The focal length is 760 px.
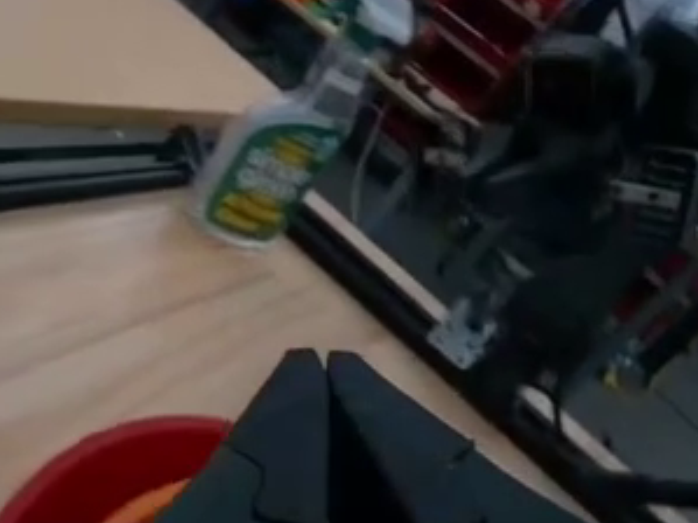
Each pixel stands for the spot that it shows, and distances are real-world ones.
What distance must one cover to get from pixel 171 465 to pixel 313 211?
24.39 inches

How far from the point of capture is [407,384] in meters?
0.750

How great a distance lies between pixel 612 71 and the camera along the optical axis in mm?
469

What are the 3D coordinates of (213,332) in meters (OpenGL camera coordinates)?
(-0.110, -0.057, -0.598)

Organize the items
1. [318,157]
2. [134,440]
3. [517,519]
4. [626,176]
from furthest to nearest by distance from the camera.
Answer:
[318,157], [626,176], [134,440], [517,519]

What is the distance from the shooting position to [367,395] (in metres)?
0.090

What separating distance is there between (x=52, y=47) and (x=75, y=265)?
301mm

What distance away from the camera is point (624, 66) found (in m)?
0.472

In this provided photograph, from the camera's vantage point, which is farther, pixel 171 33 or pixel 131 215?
pixel 171 33

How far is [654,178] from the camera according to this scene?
0.452 meters

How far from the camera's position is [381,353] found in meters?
0.767

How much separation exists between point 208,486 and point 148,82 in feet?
2.702

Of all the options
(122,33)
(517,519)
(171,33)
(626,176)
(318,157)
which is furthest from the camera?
(171,33)

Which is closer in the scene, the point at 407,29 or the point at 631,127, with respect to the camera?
the point at 631,127

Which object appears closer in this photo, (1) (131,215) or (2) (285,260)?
(1) (131,215)

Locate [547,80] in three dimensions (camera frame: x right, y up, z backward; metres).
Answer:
(0.123, 0.113, -0.489)

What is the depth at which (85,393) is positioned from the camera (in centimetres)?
45.1

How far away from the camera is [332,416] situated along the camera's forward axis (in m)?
0.086

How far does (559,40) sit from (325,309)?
363mm

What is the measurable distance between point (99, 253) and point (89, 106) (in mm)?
180

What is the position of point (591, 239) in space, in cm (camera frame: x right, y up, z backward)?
(14.5, 1.3, -47.7)

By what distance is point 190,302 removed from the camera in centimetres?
60.9

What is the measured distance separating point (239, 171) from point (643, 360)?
411.3cm
